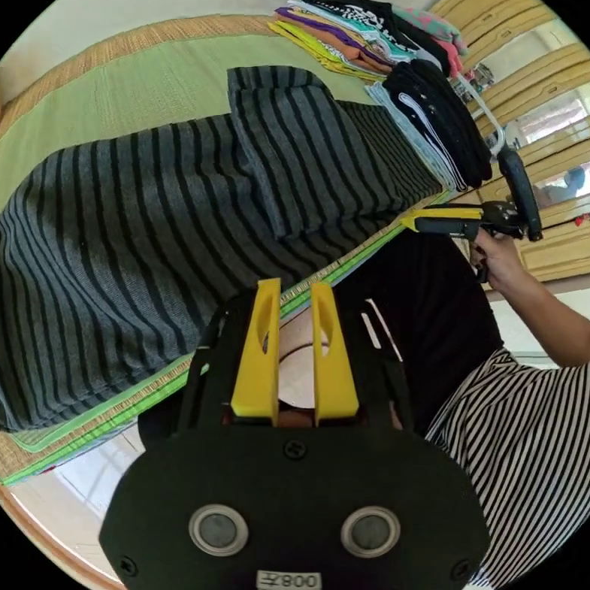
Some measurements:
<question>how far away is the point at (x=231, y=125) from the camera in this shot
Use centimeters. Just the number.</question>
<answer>21.8</answer>
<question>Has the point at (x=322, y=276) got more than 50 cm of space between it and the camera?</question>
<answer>No.</answer>
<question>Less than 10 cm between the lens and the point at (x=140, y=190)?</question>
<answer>No.</answer>
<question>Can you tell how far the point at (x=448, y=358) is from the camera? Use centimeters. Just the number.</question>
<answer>27.5</answer>
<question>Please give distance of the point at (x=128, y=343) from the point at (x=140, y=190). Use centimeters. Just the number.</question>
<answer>15.7</answer>
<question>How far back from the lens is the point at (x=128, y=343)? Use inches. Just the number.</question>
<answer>6.2</answer>
